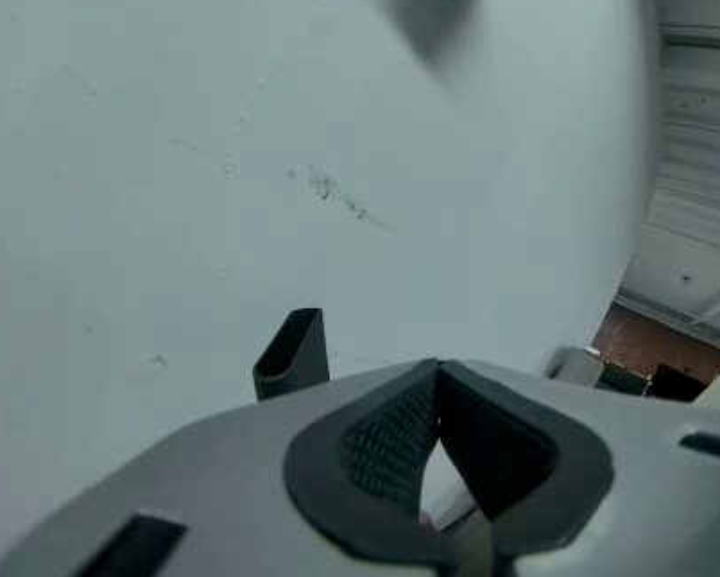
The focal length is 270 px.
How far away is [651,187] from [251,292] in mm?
2254

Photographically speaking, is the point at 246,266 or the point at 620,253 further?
the point at 620,253

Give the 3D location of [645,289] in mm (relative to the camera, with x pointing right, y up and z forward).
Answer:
(5173, -307, 3285)

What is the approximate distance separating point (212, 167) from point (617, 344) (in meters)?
6.641

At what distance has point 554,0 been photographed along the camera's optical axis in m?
0.186

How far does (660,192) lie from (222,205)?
318.0cm

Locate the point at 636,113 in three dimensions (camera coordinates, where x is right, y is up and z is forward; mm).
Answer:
(958, 602, 497)

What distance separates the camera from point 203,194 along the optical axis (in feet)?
0.591

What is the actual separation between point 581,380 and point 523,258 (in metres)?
0.692

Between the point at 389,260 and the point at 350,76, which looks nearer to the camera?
the point at 350,76

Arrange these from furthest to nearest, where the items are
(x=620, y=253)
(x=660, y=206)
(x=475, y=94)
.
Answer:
(x=660, y=206) → (x=620, y=253) → (x=475, y=94)

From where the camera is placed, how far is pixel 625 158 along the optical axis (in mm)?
565

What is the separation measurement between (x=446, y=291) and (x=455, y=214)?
10.9 cm

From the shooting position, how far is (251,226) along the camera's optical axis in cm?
20.6

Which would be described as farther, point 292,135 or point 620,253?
point 620,253

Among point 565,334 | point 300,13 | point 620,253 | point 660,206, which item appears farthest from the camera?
point 660,206

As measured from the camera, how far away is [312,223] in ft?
0.744

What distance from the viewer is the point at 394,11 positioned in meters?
0.156

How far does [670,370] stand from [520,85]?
637.7 cm

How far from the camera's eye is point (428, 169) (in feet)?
0.824

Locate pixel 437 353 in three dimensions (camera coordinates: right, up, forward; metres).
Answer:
(0.115, -0.104, 0.409)

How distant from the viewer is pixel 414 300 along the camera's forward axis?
329 millimetres

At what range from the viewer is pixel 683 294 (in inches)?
97.28
